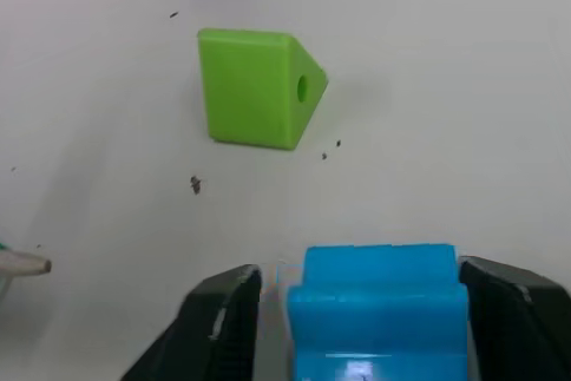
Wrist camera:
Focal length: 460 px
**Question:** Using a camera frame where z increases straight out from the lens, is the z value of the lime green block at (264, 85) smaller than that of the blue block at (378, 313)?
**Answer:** no

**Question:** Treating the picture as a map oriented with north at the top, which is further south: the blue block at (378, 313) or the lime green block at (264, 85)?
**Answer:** the blue block

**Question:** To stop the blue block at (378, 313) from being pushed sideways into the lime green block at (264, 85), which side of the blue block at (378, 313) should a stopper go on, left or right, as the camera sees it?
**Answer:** left

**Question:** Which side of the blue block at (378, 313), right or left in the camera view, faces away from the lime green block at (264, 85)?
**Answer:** right

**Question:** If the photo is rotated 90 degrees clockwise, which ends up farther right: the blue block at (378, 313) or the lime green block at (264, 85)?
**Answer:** the lime green block

